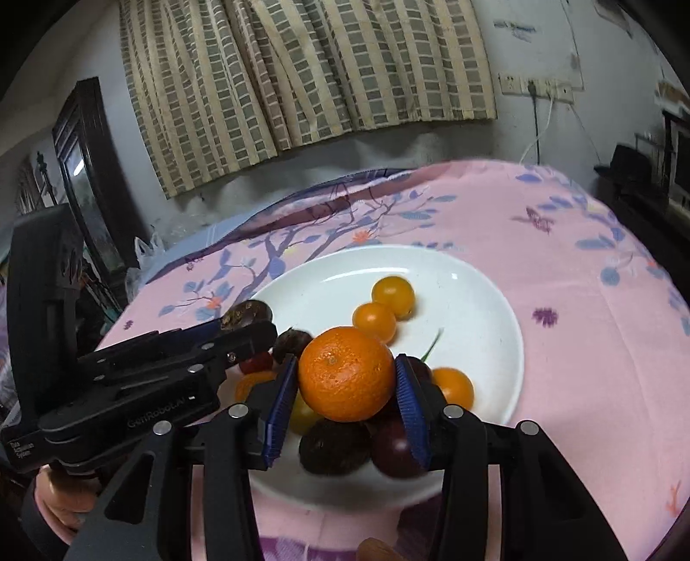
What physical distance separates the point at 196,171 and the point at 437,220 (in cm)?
104.7

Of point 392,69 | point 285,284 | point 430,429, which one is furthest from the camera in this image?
point 392,69

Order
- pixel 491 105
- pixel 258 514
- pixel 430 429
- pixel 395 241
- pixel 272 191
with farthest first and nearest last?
pixel 272 191 > pixel 491 105 > pixel 395 241 > pixel 258 514 > pixel 430 429

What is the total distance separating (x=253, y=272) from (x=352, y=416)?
323mm

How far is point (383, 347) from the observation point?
11.4 centimetres

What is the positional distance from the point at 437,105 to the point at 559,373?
2.548 ft

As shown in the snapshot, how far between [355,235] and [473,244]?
0.16 metres

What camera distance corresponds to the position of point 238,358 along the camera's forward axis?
0.13 m

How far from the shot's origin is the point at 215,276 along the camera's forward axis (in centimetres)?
39.8

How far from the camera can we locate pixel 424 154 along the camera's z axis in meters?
0.85

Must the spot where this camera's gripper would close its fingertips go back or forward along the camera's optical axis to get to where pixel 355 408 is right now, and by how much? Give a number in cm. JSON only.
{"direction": "back", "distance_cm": 2.9}

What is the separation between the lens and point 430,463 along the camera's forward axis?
5.9 cm

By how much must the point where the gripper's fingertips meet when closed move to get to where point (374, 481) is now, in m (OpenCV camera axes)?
(0.016, 0.077, 0.003)

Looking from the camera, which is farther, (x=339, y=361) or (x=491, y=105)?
(x=491, y=105)

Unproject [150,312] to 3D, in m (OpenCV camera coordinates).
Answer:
(-0.349, 0.032, 0.379)

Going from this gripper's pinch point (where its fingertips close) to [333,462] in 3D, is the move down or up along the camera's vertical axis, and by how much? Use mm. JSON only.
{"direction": "down", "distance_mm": 56}

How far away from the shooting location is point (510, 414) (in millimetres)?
119

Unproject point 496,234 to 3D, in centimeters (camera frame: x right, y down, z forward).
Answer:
(19.5, -7.7, 30.2)

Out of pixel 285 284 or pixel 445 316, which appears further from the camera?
pixel 285 284

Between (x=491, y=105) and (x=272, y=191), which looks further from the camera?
(x=272, y=191)

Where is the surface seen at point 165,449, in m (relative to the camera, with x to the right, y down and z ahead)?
(-0.049, 0.042, 0.050)

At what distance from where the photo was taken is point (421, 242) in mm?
323

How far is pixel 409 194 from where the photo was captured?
1.493 ft

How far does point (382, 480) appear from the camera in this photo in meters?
0.13

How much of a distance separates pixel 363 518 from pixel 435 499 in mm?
46

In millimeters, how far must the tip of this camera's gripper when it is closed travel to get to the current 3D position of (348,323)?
122

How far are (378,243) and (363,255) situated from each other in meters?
0.06
